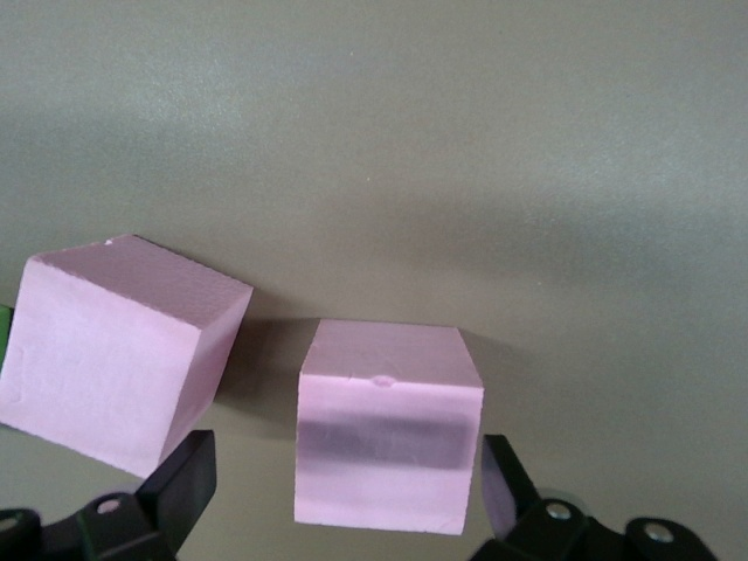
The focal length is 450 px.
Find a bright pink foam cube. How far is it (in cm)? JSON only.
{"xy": [125, 326], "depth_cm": 14.5}
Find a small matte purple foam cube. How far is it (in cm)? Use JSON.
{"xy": [390, 392], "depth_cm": 14.9}
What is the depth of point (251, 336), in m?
0.208
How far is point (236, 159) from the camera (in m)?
0.190
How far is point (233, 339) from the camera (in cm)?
20.4
